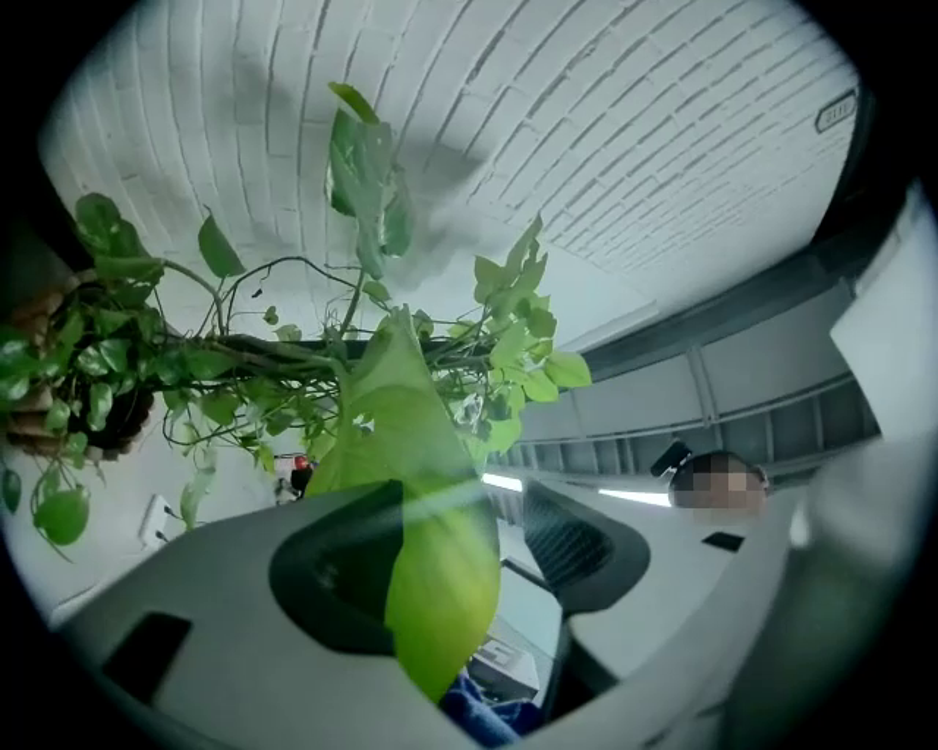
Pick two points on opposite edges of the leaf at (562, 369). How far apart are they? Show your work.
Real size ≈ 13.0 cm
Edge pixels: (545, 369), (588, 369)
Size in the image = 588 - 545 = 43 px
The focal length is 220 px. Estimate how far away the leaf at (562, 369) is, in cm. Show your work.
Distance from the camera = focal length · real size / size in the image = 220 · 13.0 / 43 = 66.5 cm
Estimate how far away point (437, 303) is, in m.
0.92
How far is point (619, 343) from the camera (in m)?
2.09
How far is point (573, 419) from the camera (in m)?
2.35
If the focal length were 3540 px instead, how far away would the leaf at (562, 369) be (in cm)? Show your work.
Distance from the camera = focal length · real size / size in the image = 3540 · 13.0 / 43 = 1070.2 cm
